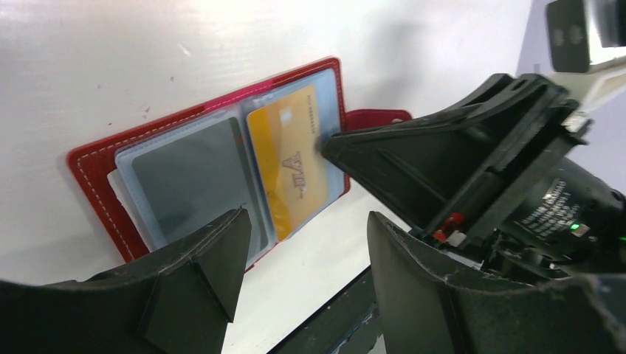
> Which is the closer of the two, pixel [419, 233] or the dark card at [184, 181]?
The dark card at [184, 181].
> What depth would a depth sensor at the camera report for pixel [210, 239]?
Around 10.3 cm.
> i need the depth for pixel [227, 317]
Around 11.6 cm.
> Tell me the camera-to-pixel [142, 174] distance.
Around 13.4 cm.
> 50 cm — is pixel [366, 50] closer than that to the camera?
Yes.
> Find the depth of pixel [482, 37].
Around 41.2 cm.
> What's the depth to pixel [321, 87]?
Around 20.2 cm.
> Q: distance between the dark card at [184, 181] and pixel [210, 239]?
Around 5.8 cm.
